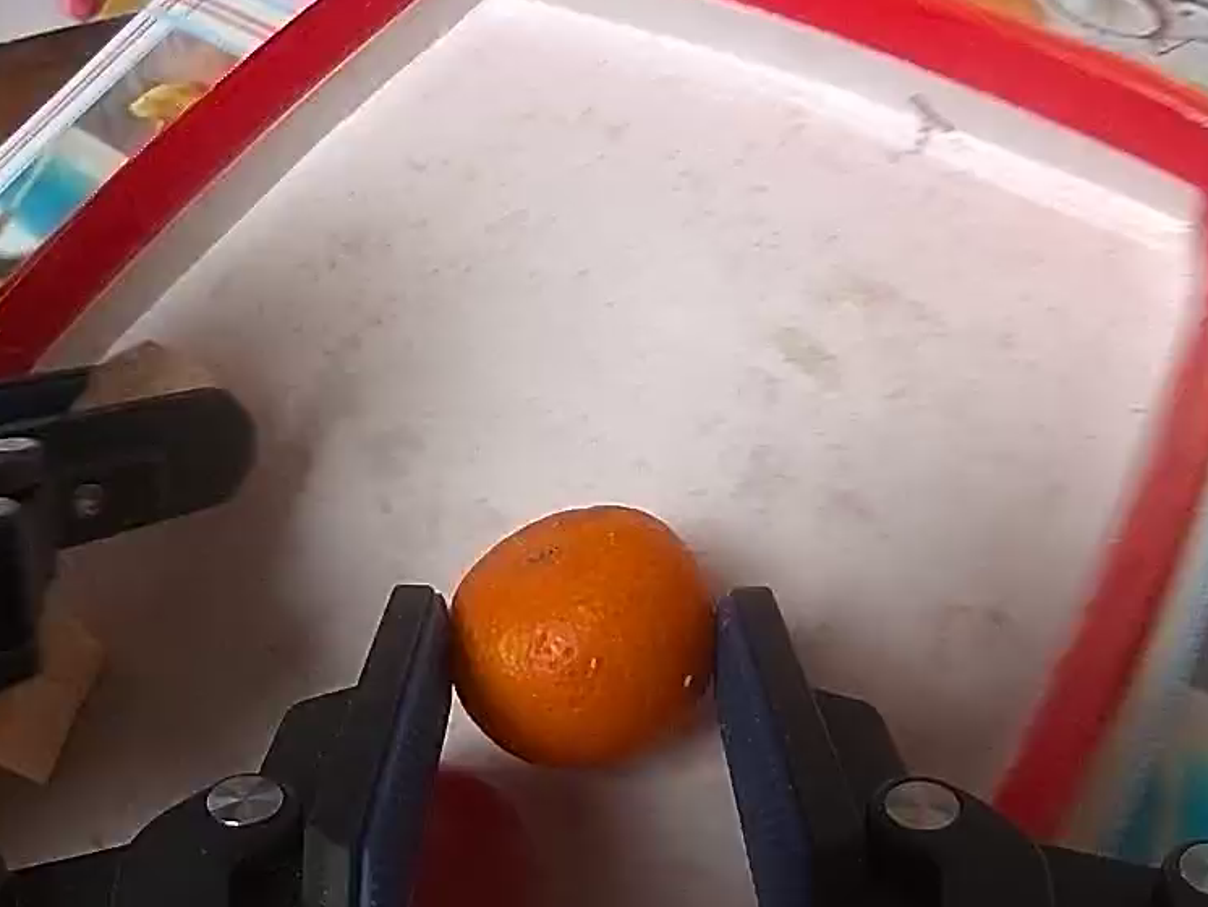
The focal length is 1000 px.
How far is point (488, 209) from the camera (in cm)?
20.5
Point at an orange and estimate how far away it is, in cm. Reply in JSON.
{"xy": [583, 632], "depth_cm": 11.2}
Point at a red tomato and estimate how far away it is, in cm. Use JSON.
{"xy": [459, 880], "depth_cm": 12.3}
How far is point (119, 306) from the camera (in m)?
0.203
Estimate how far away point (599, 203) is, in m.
0.200
